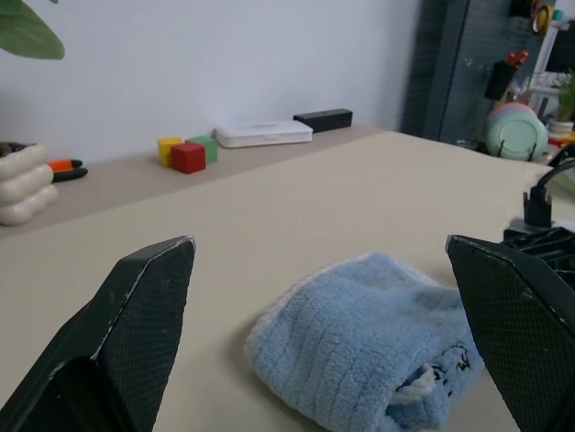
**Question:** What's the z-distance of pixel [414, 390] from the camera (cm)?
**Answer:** 18.7cm

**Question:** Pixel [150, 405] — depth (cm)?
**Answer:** 7.2cm

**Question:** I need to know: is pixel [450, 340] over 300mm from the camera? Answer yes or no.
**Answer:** no

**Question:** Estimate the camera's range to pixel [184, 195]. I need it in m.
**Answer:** 0.504m

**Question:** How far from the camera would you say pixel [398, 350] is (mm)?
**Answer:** 197mm

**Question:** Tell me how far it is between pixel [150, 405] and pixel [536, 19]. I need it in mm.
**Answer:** 1779mm

